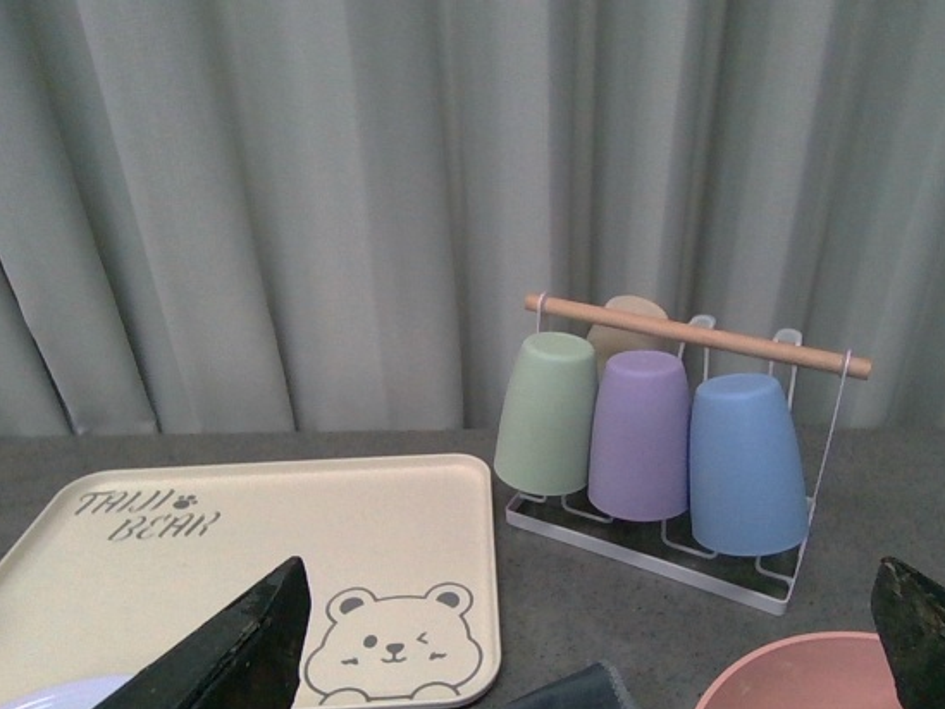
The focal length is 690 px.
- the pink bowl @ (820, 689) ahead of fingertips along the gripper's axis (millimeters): 161
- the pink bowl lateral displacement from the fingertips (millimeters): right 147
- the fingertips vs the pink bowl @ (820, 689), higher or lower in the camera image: higher
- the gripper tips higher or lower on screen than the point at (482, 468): lower
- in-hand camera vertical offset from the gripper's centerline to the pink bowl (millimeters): down 227
